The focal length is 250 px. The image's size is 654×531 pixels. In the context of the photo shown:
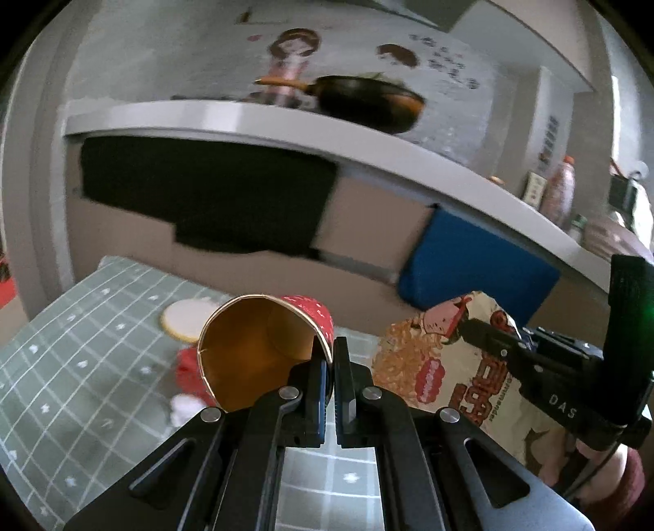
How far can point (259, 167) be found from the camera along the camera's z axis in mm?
355

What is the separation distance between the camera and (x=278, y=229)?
39.3 centimetres

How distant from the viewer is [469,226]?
374 mm

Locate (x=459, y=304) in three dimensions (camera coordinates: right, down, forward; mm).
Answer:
(100, 21, 172)

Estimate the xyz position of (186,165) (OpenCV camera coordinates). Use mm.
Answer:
(-245, -192, 355)

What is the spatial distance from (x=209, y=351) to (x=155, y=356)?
25.2 centimetres

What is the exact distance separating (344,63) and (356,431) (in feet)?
3.416

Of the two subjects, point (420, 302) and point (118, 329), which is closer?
point (118, 329)

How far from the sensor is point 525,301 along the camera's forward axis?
41.8 centimetres

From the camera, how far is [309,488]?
0.191 m

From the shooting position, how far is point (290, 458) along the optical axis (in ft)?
0.725

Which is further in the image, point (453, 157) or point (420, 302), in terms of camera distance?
point (453, 157)

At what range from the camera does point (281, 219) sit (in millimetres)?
386

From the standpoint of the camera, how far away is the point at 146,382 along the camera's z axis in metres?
0.231

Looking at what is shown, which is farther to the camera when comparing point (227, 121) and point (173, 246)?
point (173, 246)

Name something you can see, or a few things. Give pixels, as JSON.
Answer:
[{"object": "red paper cup", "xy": [261, 347]}, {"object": "tabletop", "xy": [73, 392]}]

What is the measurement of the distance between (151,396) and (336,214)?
1.217 ft

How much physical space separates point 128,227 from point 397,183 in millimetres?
559
